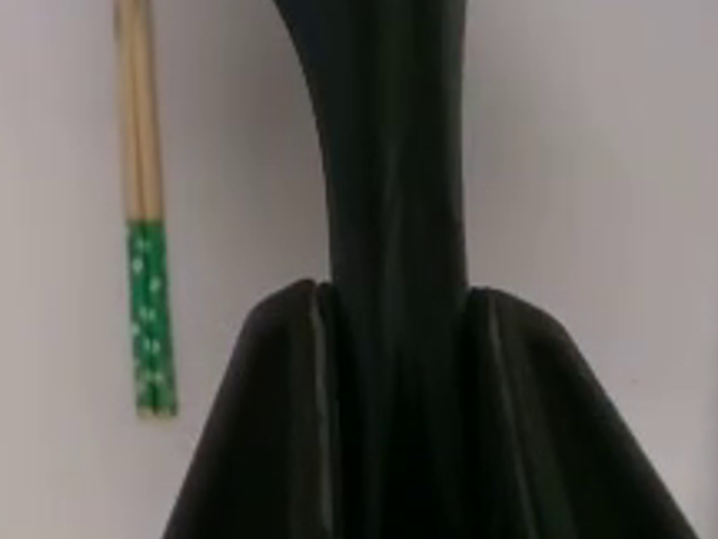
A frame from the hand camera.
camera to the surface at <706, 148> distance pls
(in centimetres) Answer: 42.3 cm.
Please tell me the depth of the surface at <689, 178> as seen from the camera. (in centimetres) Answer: 42.1 cm.
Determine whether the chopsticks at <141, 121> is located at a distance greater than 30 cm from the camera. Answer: Yes.
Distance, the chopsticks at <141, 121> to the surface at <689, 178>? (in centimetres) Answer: 21.1 cm.
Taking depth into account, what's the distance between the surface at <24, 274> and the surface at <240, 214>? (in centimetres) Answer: 8.6 cm.
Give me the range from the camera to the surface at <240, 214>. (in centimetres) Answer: 41.8 cm.
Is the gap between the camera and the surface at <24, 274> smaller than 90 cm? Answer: Yes.
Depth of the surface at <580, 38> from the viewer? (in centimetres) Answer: 43.1 cm.
